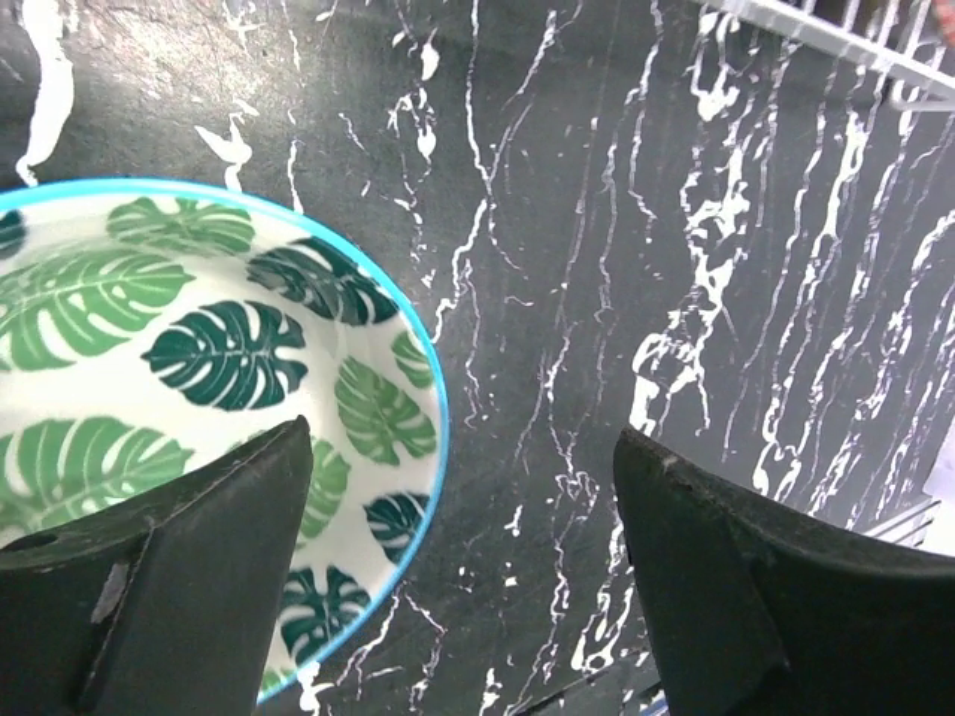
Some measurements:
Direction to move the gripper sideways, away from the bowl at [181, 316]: right.
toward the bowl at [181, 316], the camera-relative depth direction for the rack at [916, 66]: closer
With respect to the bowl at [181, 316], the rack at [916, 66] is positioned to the right in the frame.
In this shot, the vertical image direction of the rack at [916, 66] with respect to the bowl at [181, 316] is up.
